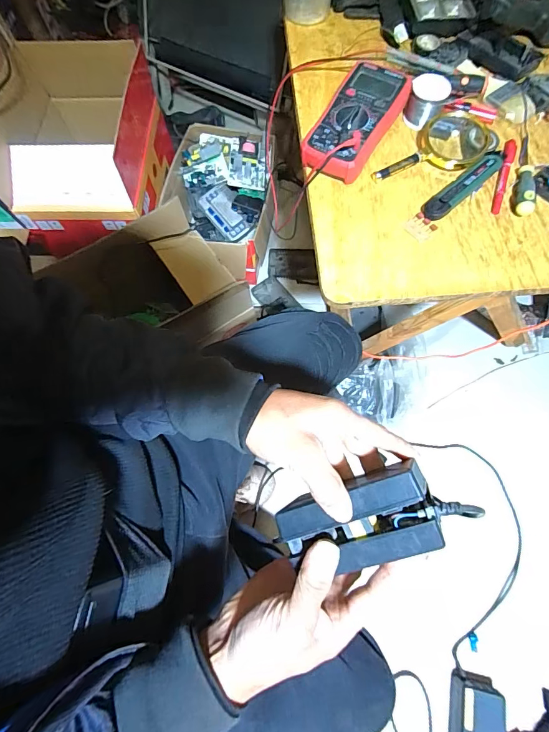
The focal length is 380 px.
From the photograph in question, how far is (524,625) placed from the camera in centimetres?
82.9

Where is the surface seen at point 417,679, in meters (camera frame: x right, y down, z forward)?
(0.281, 0.608, 0.781)

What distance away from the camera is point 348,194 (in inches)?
20.28

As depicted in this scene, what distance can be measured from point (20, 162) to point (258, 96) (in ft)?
2.08

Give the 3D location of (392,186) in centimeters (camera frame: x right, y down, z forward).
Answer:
(16.7, -25.5, 51.7)

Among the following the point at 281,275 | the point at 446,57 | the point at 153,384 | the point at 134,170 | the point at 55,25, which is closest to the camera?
the point at 153,384

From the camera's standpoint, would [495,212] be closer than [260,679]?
No

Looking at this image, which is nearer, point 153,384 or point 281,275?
point 153,384

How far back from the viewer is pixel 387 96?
503mm

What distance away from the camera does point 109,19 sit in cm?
114.5

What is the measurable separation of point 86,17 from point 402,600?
1.94 meters

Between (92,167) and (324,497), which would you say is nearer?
(324,497)

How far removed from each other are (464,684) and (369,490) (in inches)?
28.90

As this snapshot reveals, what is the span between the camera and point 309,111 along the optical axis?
583 mm

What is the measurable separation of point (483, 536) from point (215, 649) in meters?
0.74

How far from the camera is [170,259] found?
74.7 cm

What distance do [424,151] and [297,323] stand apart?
0.996 ft

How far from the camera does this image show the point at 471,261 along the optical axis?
0.47m

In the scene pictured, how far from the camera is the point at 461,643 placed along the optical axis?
804 mm

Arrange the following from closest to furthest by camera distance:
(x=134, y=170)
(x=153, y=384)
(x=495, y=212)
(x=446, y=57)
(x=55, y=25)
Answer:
(x=153, y=384) → (x=495, y=212) → (x=446, y=57) → (x=134, y=170) → (x=55, y=25)

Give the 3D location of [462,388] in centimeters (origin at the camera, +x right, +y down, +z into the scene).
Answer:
(49.2, 5.5, 98.8)

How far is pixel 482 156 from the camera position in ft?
1.63

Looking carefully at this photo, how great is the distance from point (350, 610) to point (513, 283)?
406 mm
